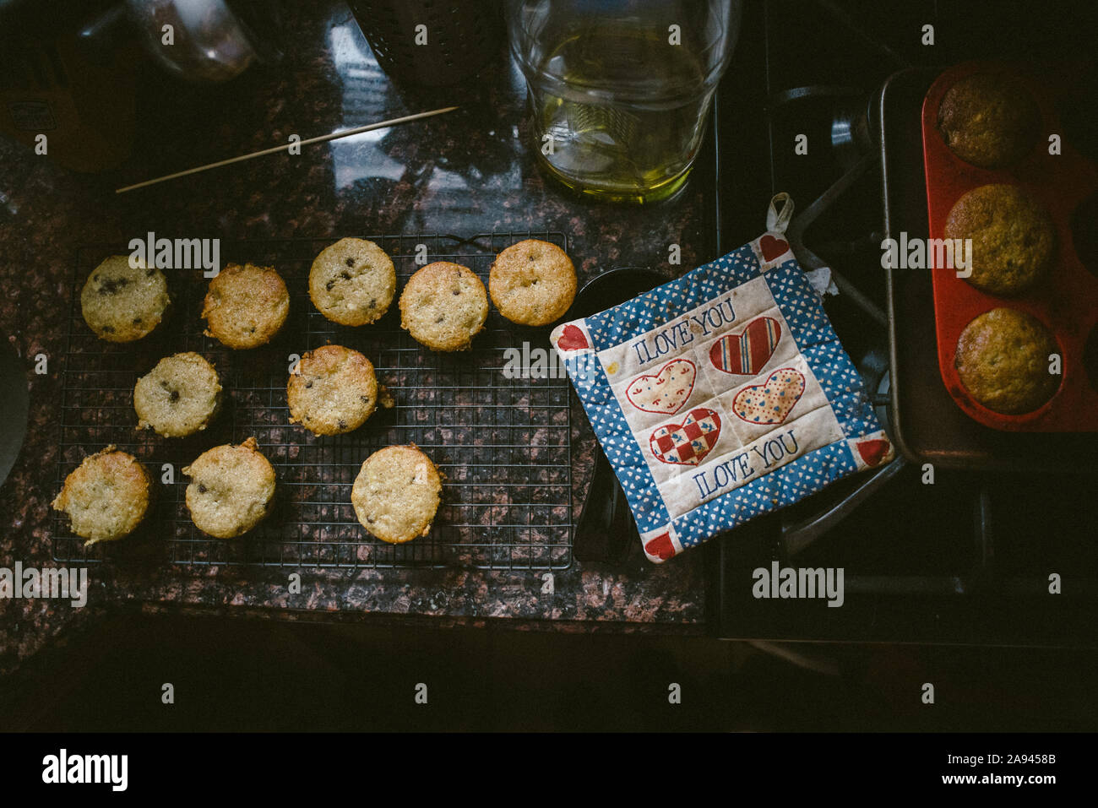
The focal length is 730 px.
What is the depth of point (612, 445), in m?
0.547
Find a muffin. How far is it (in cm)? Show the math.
Location: (1005, 237)
Edge pixels: (973, 189), (1035, 284)
Apparent span = √((1035 − 973)² + (284 − 189)²) = 113 px
Actual span ≈ 7.4 cm
Distance = focal length × actual span ÷ apparent span = 730 × 7.4 ÷ 113 = 47.8 cm
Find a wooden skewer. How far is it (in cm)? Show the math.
Location: (285, 146)
Edge pixels: (117, 189), (453, 106)
Apparent span = √((453 − 117)² + (189 − 106)²) = 346 px
Actual span ≈ 28.9 cm
Distance = focal length × actual span ÷ apparent span = 730 × 28.9 ÷ 346 = 61.0 cm
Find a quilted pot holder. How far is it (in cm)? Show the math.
Location: (721, 395)
Edge pixels: (596, 428), (850, 362)
Apparent span = √((850 − 596)² + (428 − 362)²) = 262 px
Actual span ≈ 19.7 cm
Distance = focal length × actual span ÷ apparent span = 730 × 19.7 ÷ 262 = 54.9 cm
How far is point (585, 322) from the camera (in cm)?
56.0
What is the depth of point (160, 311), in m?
0.566
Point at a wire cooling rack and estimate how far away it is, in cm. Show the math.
Location: (312, 470)
Edge pixels: (62, 399), (567, 448)
Apparent span = √((567 − 62)² + (448 − 399)²) = 507 px
Actual span ≈ 40.0 cm
Distance = focal length × actual span ÷ apparent span = 730 × 40.0 ÷ 507 = 57.6 cm
